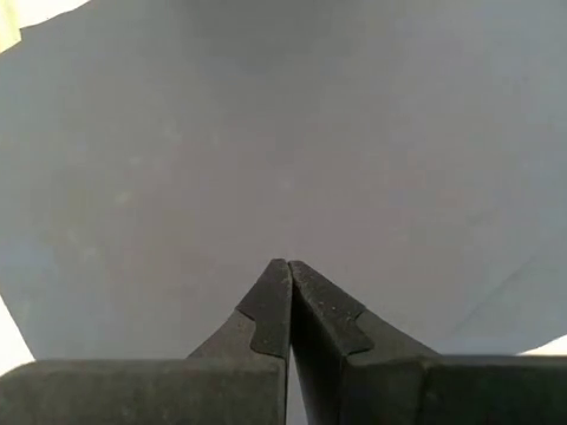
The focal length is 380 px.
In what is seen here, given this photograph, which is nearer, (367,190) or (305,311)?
(305,311)

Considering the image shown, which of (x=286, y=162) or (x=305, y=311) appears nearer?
(x=305, y=311)

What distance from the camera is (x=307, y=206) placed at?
176 mm

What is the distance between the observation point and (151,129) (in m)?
0.181

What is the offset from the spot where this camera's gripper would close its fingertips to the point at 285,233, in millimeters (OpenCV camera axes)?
(-2, -10, 63)

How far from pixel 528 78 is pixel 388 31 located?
0.236 ft

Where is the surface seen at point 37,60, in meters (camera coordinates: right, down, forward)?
(-0.126, -0.078, 0.187)

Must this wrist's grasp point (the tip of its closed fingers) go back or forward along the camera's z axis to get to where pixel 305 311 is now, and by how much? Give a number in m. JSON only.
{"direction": "back", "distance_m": 0.026}

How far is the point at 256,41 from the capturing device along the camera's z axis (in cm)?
19.5

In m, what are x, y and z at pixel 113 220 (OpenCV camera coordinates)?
(-0.077, 0.003, 0.169)

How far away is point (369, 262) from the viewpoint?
171 millimetres

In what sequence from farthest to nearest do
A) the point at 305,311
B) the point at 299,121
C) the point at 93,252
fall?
1. the point at 299,121
2. the point at 93,252
3. the point at 305,311

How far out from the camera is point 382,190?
179mm

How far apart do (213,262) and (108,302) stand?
0.048 meters

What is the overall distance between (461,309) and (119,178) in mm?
162

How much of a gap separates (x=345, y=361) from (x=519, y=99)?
0.185 m

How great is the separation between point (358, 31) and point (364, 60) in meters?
0.017

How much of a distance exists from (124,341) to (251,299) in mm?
104

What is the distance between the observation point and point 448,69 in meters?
0.196

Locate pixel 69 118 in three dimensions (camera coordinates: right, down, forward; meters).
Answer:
(-0.104, -0.046, 0.180)

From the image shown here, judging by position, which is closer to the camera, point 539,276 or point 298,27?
point 539,276

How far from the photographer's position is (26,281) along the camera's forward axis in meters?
0.161

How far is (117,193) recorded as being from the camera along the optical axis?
0.565 feet

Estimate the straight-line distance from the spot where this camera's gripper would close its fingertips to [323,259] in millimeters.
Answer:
62

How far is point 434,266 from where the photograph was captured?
172mm

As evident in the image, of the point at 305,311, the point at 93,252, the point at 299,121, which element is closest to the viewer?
the point at 305,311

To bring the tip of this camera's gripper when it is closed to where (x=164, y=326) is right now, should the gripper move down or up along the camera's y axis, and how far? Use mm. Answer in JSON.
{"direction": "down", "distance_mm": 29}
